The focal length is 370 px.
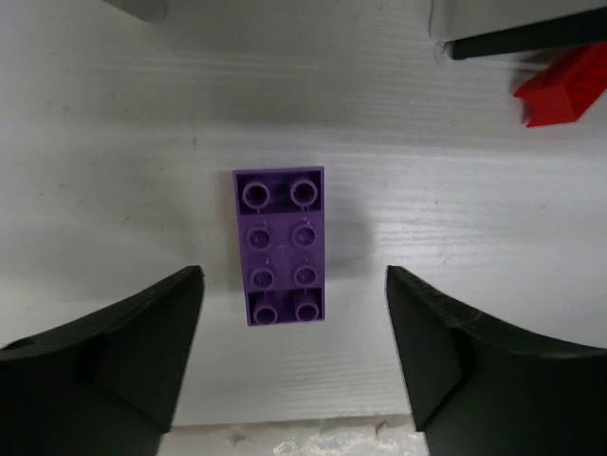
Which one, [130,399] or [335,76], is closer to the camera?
[130,399]

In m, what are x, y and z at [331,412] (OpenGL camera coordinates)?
(0.013, -0.095, -0.195)

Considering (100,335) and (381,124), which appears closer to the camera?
(100,335)

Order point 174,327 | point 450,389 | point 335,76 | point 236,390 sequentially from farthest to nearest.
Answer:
point 236,390, point 335,76, point 174,327, point 450,389

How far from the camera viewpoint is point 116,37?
12.2 cm

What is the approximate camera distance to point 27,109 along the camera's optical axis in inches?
5.03

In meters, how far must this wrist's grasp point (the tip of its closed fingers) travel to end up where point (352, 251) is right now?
0.03

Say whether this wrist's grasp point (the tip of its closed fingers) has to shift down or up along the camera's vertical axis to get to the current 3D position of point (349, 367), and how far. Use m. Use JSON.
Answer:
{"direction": "down", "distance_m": 0.050}

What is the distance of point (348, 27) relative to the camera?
12.8 cm

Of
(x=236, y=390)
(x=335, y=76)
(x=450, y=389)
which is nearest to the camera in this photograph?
(x=450, y=389)

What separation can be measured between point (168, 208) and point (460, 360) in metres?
0.12

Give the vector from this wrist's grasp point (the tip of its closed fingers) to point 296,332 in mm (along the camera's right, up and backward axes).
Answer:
(1, -30, -24)

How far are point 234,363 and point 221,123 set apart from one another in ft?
0.36

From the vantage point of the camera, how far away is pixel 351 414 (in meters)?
0.20

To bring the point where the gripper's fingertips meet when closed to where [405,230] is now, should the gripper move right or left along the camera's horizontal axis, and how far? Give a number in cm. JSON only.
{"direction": "right", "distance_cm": 4.9}

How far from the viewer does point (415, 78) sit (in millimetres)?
137

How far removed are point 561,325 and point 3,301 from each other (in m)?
0.26

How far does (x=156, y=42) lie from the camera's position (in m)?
0.12

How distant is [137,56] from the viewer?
4.92 inches

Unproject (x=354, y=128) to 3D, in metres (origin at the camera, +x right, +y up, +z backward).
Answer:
(0.018, 0.040, -0.142)

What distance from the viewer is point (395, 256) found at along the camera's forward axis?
164 mm

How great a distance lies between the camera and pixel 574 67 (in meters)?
0.13

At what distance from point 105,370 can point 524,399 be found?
0.251 ft

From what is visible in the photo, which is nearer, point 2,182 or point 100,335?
point 100,335

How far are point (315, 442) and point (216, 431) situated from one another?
0.05m

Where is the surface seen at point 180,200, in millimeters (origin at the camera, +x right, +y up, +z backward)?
(-49, 13, -145)

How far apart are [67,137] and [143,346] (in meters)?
0.09
